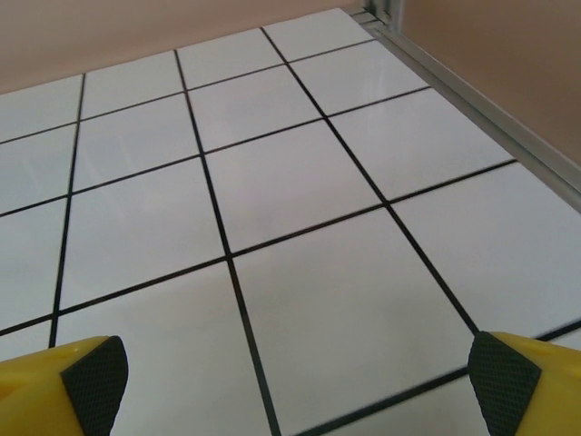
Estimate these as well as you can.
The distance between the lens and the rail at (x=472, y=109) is 273 millimeters.
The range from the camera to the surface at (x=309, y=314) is 180 millimeters.
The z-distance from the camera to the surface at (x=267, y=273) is 198 millimeters.
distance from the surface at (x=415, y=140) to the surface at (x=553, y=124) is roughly 110 millimeters
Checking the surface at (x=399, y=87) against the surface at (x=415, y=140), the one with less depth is the surface at (x=415, y=140).
